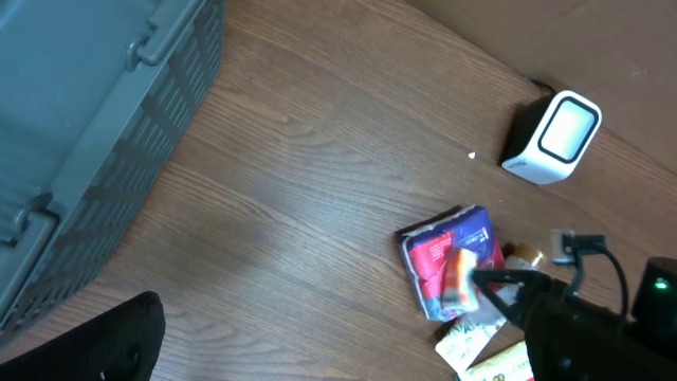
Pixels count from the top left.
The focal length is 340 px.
Does the point at (482,248) lie farther from the camera than the point at (80,217)?
(1) No (2) Yes
-> (2) Yes
Let me know the depth of the point at (540,215).
(1) 111 cm (2) 79 cm (3) 40 cm (4) 56 cm
-> (4) 56 cm
What's the distance to the point at (157,191) from the camera position?
(1) 43 cm (2) 21 cm
-> (1) 43 cm
I'd like the distance from the camera to the point at (122,274).
(1) 8 cm (2) 41 cm (3) 24 cm (4) 14 cm
-> (2) 41 cm
how far the point at (122,274) from the point at (157,191)
(1) 11 cm (2) 5 cm
-> (1) 11 cm
